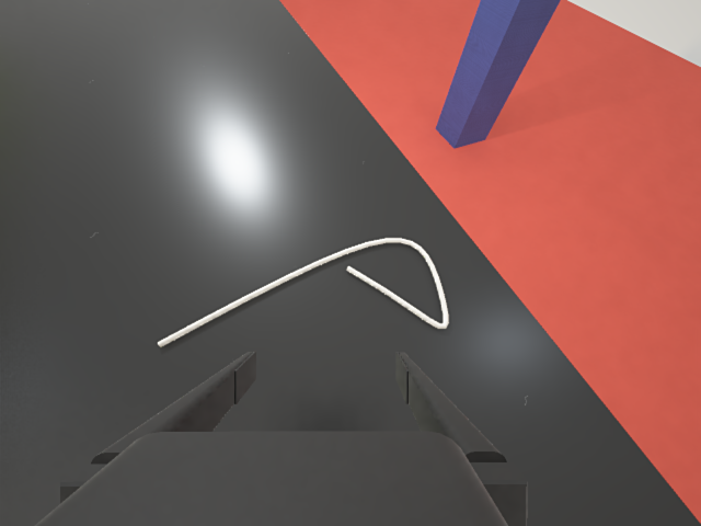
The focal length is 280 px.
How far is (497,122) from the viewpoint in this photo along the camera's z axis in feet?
6.76

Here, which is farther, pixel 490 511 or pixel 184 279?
pixel 184 279

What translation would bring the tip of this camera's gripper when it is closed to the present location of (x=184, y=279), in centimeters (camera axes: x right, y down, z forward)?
(-15.1, -3.5, 13.4)

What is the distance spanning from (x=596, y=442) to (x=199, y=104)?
60.4cm

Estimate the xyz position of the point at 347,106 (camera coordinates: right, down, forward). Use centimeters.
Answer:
(-0.4, -24.7, 44.1)

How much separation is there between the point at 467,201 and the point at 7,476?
1.78m

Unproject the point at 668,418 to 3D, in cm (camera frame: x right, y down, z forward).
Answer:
(125.4, 61.1, 109.7)

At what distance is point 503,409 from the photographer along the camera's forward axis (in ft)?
0.76

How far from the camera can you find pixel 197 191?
333 mm

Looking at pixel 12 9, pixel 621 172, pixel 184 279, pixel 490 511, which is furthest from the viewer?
pixel 621 172

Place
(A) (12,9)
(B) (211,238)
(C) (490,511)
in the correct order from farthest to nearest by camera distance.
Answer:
(A) (12,9) → (B) (211,238) → (C) (490,511)

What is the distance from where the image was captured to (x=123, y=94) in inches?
16.54

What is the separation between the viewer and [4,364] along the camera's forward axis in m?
0.23

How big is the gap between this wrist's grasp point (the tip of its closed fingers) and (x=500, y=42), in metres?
1.81

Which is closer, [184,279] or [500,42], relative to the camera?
[184,279]

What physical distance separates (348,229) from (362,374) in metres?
0.15

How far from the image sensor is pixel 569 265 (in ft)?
4.73

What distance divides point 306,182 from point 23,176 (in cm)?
32.9

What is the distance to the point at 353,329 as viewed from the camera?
259 millimetres

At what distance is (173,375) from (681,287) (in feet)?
7.16

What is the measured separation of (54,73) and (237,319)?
1.744 ft

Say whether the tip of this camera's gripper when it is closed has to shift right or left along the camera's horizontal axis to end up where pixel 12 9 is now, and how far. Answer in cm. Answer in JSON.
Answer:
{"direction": "left", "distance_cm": 63.9}

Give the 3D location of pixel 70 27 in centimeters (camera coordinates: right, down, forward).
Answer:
(-51.6, -43.3, 51.4)

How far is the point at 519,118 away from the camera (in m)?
2.10

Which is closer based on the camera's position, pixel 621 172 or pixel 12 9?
pixel 12 9

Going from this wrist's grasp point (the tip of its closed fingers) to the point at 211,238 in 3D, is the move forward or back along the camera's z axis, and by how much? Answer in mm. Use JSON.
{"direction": "forward", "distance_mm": 160}

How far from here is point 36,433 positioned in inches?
8.05
